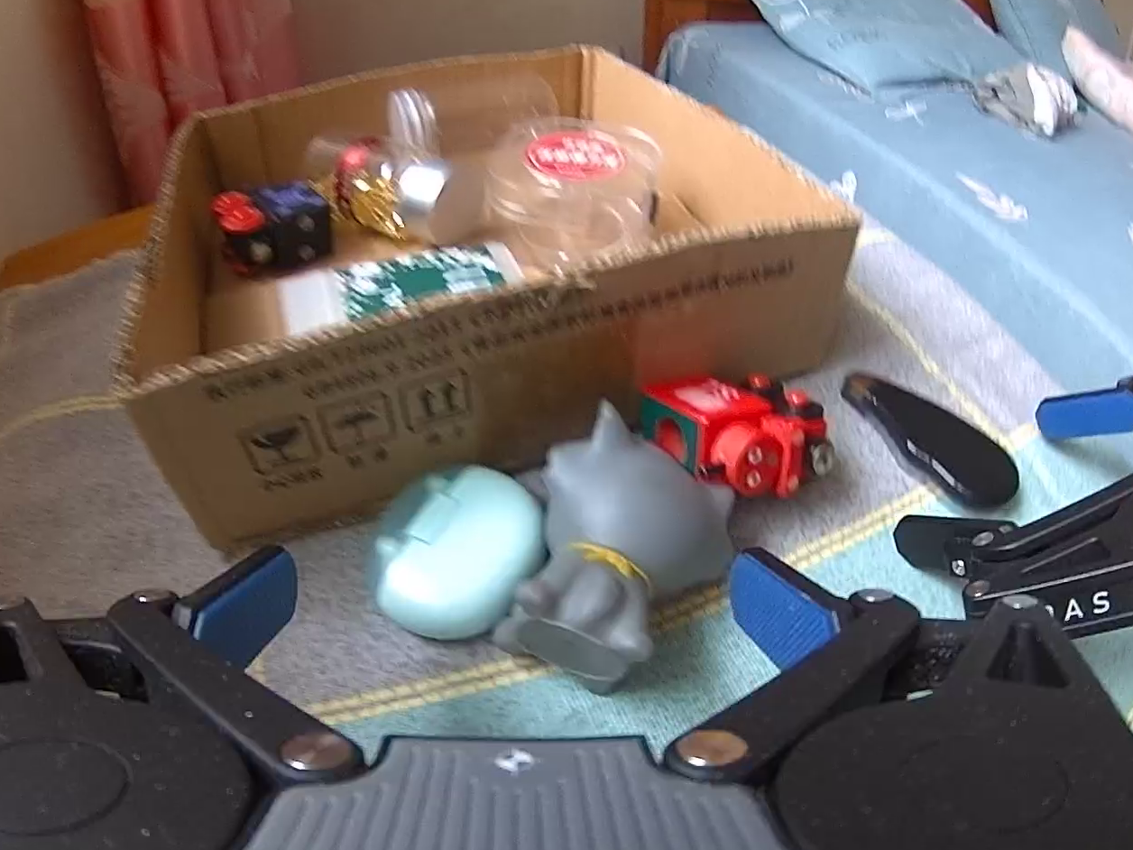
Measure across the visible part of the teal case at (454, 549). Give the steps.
Actual size ≈ 5.6 cm
Edges: (398, 623), (510, 477)
Apparent size = sqrt((510 - 398)^2 + (623 - 477)^2) = 184 px
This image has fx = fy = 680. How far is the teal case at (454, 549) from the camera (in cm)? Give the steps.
Depth = focal length * actual size / apparent size = 680 * 5.6 / 184 = 20.7 cm
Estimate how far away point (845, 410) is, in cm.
25.5
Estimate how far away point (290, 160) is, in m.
0.37
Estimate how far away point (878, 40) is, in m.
0.94
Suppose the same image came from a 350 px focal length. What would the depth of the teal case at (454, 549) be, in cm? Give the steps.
Depth = focal length * actual size / apparent size = 350 * 5.6 / 184 = 10.7 cm
